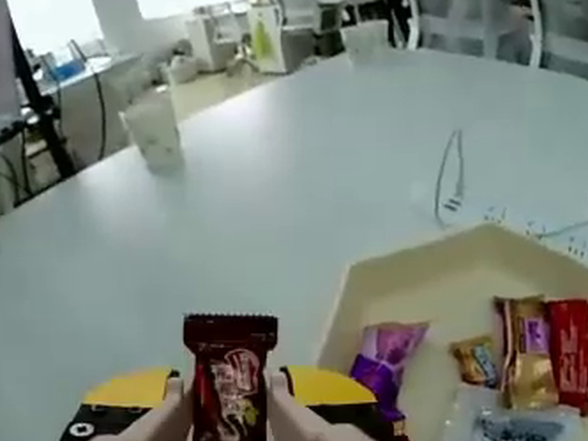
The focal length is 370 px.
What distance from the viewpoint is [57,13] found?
10.477ft

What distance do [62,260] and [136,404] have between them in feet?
1.09

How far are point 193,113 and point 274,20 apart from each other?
128.5 centimetres

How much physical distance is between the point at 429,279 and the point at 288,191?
188 millimetres

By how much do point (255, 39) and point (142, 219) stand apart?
3.82 meters

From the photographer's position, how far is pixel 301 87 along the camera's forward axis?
26.96 inches

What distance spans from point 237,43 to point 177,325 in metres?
4.32

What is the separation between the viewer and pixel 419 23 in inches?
66.88

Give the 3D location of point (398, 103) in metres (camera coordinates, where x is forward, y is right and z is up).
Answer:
(0.549, 0.167, 0.178)

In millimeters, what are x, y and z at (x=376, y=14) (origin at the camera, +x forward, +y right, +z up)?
(3510, 968, 2157)

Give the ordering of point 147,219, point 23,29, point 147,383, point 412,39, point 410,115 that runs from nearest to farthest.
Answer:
point 147,383 → point 147,219 → point 410,115 → point 412,39 → point 23,29

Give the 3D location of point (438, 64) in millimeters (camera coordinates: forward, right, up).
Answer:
(714, 323, 324)

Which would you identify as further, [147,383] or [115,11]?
[115,11]

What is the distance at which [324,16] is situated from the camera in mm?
3152

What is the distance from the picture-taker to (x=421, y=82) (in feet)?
2.05

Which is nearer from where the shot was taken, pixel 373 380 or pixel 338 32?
pixel 373 380

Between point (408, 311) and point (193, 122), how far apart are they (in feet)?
1.68

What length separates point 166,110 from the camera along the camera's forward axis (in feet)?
1.50

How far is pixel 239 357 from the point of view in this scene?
0.415 ft

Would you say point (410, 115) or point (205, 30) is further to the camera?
point (205, 30)

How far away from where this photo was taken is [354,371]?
192 millimetres

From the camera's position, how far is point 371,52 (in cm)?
78.3

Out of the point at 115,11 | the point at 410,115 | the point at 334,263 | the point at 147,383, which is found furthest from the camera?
the point at 115,11
